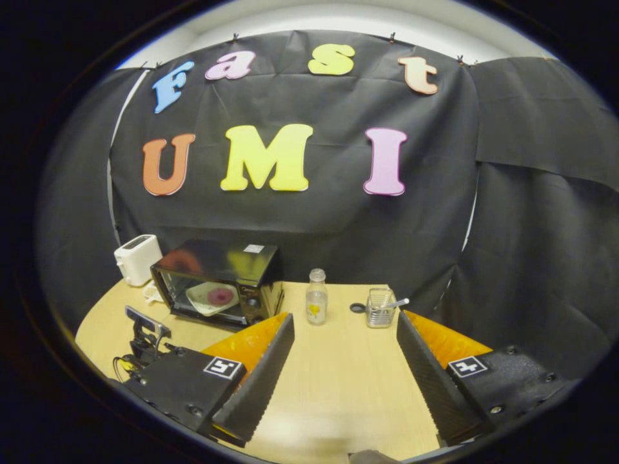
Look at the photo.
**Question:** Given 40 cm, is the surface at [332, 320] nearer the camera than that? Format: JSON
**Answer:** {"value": false}

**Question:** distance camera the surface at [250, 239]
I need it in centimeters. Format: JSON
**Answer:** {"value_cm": 83.0}

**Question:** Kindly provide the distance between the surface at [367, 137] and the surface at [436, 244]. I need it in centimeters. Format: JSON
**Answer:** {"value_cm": 61.6}

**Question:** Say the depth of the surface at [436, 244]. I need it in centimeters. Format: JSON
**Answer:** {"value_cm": 81.5}

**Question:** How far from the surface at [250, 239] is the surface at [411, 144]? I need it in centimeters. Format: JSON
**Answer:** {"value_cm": 79.2}

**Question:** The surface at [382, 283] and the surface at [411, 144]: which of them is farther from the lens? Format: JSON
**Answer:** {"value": "surface at [382, 283]"}

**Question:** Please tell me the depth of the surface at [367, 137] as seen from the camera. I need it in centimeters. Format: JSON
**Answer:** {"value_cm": 71.0}

